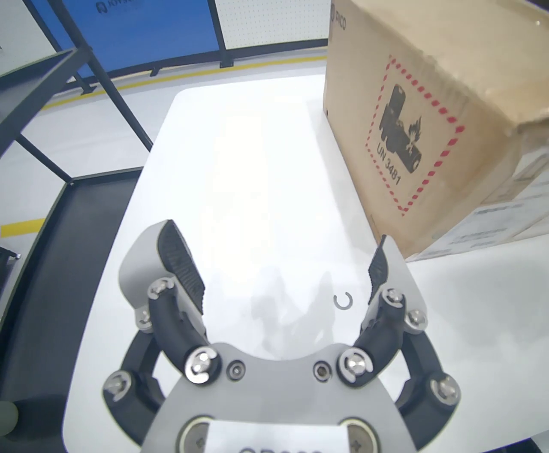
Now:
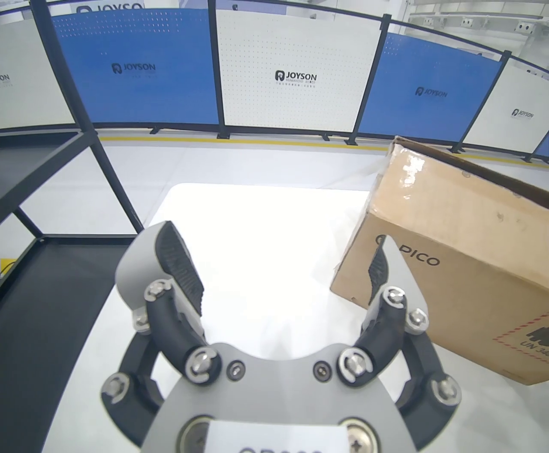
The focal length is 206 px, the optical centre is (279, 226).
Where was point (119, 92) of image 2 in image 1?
[109, 33]
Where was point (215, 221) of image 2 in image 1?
[226, 119]
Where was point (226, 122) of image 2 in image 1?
[227, 46]
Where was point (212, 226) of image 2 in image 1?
[223, 124]
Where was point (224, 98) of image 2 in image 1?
[221, 16]
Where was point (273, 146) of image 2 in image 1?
[284, 68]
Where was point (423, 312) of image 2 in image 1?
on the gripper
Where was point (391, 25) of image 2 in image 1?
out of view
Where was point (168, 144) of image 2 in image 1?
[170, 84]
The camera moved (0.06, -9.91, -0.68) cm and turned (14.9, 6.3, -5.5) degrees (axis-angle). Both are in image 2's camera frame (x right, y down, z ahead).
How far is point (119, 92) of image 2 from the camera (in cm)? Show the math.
Match in image 1: (109, 33)
Lens distortion: too large to triangulate
Depth: about 182.9 cm
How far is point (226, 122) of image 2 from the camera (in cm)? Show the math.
Match in image 1: (227, 46)
Lens distortion: too large to triangulate
Depth: about 218.4 cm
